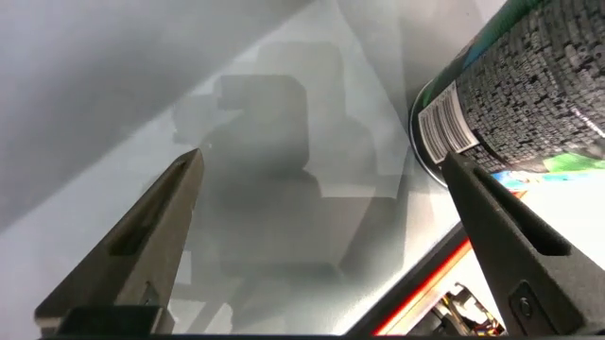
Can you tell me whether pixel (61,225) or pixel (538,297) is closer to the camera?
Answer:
Pixel (538,297) is the nearer one.
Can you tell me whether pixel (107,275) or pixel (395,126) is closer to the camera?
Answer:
Pixel (107,275) is the nearer one.
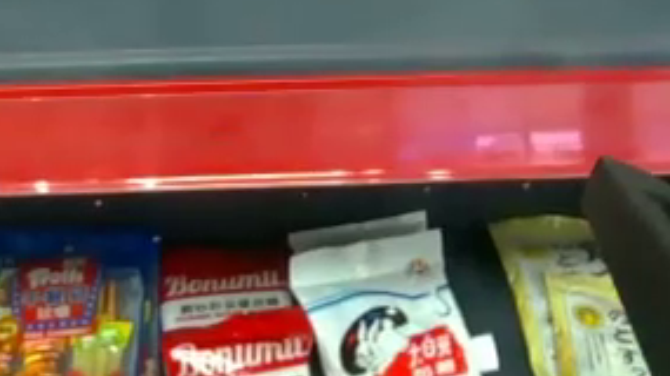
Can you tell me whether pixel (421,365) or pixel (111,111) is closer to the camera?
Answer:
Pixel (111,111) is the nearer one.
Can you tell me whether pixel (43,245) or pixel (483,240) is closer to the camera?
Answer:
Pixel (43,245) is the nearer one.
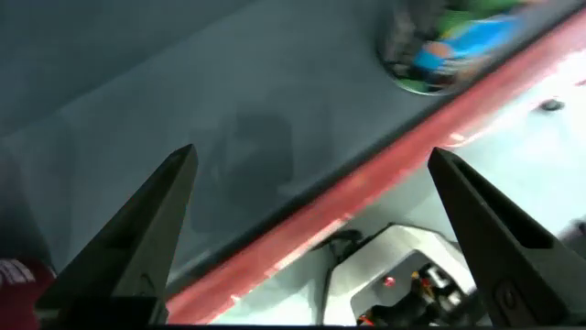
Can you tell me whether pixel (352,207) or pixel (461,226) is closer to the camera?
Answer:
Pixel (461,226) is the nearer one.
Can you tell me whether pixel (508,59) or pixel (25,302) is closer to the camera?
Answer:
Pixel (25,302) is the nearer one.
